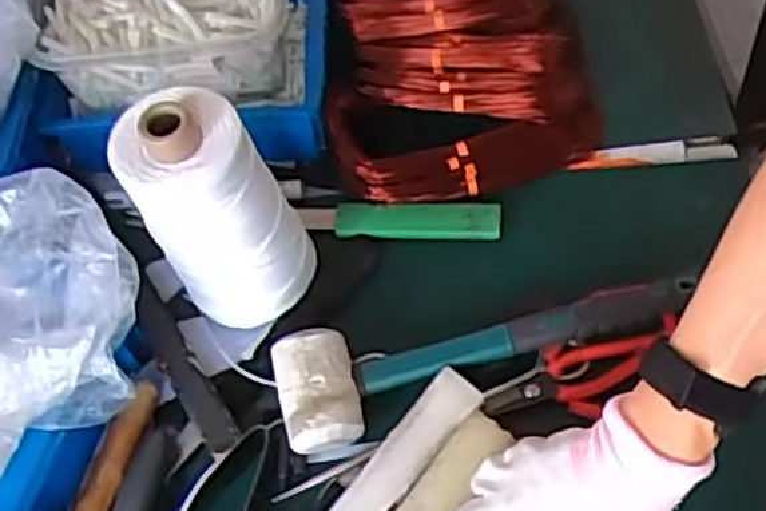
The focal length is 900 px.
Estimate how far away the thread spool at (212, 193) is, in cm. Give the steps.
Endpoints: (146, 97), (280, 317)
True size ≈ 15.7 cm
Apparent size = √((280 − 146)² + (317 − 97)²) = 258 px
Distance = focal length × true size ÷ apparent size = 900 × 15.7 ÷ 258 = 54.8 cm
